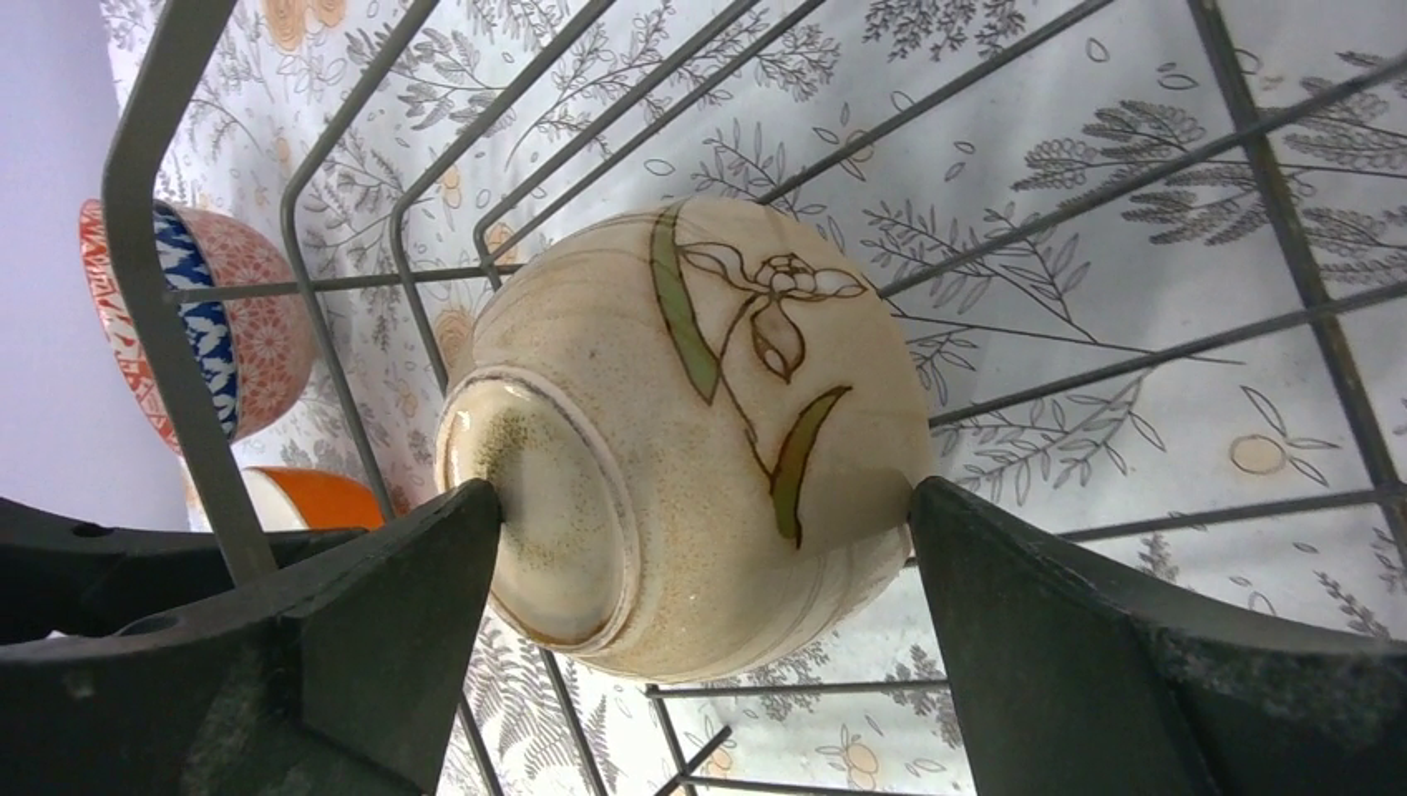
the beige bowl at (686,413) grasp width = 8.5 cm.
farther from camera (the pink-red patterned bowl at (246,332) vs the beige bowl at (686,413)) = The pink-red patterned bowl.
